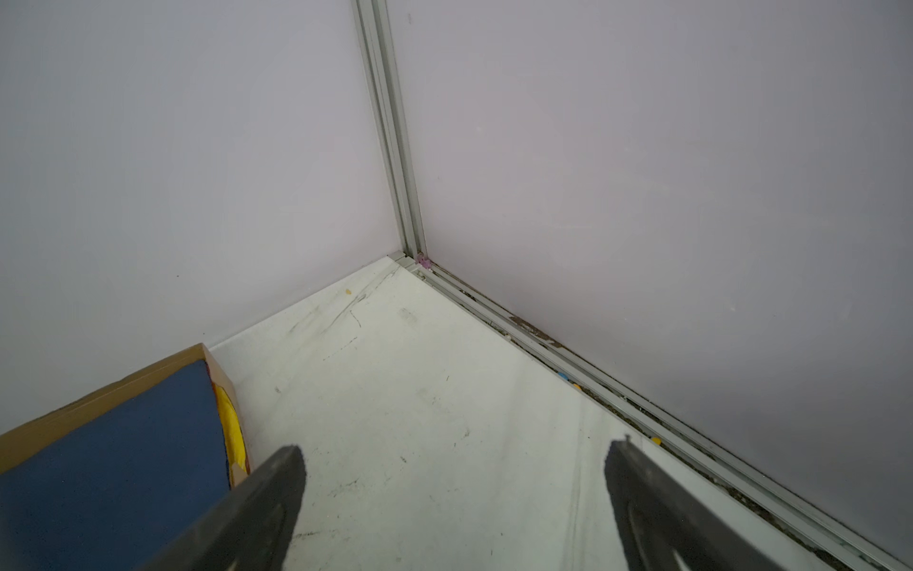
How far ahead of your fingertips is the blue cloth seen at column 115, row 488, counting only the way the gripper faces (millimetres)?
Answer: About 81 millimetres along the axis.
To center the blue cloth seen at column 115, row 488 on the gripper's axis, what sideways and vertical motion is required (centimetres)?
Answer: To line the gripper up with the blue cloth seen at column 115, row 488 in its own frame, it should move 23.8 centimetres left and 14.3 centimetres down.
